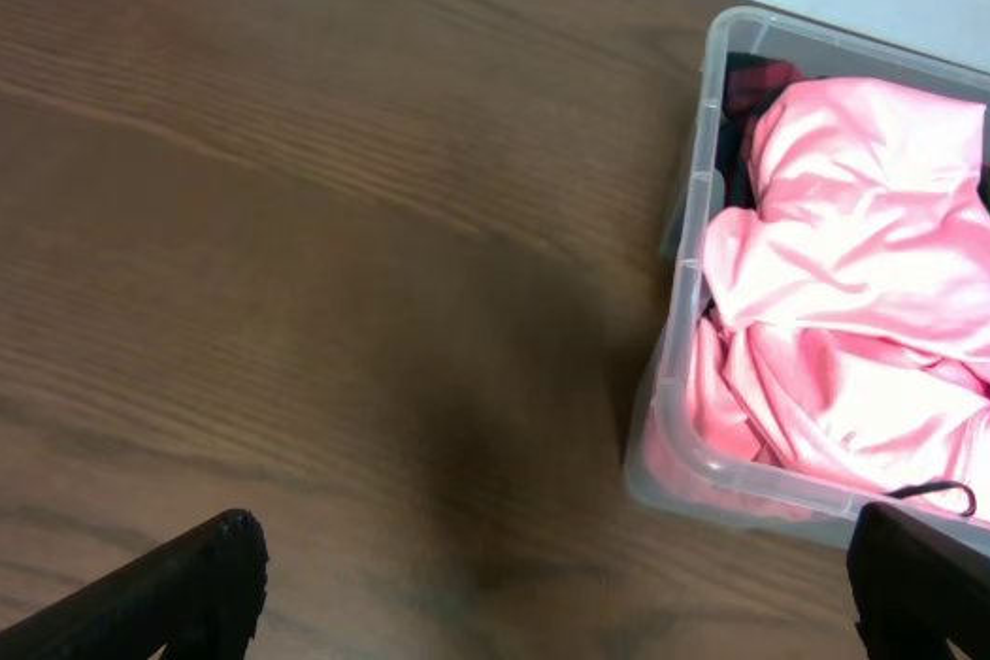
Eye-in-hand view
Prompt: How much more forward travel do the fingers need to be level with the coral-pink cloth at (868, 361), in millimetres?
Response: Roughly 135 millimetres ahead of the tips.

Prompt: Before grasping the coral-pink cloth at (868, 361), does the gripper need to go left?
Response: No.

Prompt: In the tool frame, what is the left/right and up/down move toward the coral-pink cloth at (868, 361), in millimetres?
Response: You'd move 126 millimetres right and 46 millimetres down.

